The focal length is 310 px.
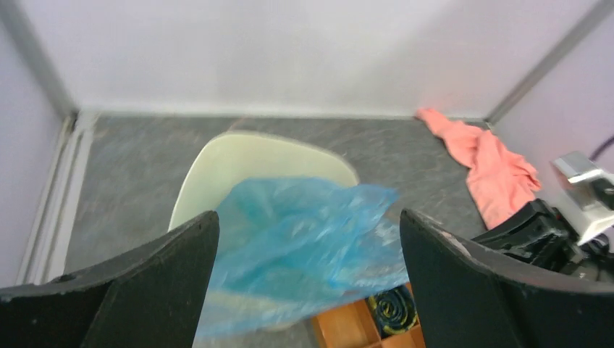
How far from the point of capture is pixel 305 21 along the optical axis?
636 millimetres

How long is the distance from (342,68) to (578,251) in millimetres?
604

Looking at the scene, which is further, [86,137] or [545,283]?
[86,137]

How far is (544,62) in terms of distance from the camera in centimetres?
85.6

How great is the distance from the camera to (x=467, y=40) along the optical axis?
0.75m

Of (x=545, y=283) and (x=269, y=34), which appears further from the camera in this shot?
(x=269, y=34)

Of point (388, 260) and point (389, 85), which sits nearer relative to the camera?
point (388, 260)

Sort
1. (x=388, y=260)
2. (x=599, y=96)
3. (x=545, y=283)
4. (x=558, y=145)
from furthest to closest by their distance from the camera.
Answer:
(x=558, y=145) > (x=599, y=96) > (x=388, y=260) > (x=545, y=283)

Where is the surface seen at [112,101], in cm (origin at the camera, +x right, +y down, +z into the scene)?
(-45.2, -16.6, 70.2)

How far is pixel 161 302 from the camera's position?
0.297 ft

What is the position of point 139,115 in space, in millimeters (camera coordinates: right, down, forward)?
(-390, -134, 702)

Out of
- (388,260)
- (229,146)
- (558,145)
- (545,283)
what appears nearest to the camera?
(545,283)

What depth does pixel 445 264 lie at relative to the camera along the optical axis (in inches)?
3.80

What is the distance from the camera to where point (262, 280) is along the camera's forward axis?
0.33 m

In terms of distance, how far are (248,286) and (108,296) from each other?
27.3cm

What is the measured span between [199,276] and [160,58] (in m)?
0.65

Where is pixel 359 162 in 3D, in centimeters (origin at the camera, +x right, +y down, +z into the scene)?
(11.8, -3.1, 77.8)

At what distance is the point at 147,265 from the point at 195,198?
1.033 ft

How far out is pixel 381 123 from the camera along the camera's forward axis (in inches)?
34.46

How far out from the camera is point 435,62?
79.7 centimetres

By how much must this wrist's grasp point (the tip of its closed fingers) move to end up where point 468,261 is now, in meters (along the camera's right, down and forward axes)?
(0.044, 0.005, -0.066)

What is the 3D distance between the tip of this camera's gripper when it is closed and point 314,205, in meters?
0.23

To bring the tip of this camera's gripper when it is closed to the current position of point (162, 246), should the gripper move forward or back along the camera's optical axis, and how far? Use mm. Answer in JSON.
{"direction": "back", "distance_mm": 54}

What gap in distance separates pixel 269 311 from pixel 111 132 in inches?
23.01

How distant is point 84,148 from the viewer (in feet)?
2.06

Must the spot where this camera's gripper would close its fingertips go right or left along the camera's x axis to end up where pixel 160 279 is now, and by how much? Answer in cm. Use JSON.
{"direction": "left", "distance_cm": 4.2}

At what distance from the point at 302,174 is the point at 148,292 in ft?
1.21
